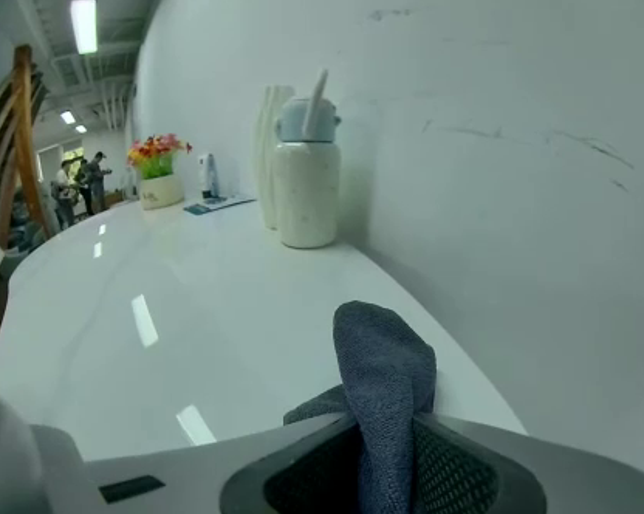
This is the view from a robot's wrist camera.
how far between point <304, 209> and the table at <189, 327>
(Unit: cm) Return JSON.
Answer: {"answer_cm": 18.6}
